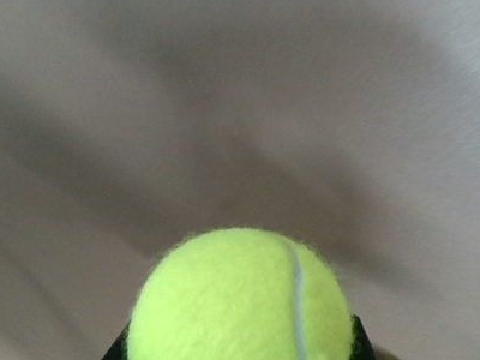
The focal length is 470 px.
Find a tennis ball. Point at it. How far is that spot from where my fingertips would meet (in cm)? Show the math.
Where the fingertips would meet: pixel (245, 337), depth: about 16.4 cm
Tennis ball: pixel (240, 335), depth: about 10.6 cm
Ahead = object depth - fingertip depth = 10.6 - 16.4 = -5.8 cm
Right of the fingertips: about 0.3 cm
Down from the fingertips: about -2.2 cm
Distance = sqrt(ahead^2 + right^2 + down^2) = sqrt((-5.8)^2 + 0.3^2 + (-2.2)^2) = 6.2 cm
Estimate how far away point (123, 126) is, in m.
0.190
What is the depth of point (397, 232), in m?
0.181
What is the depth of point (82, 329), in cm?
22.1
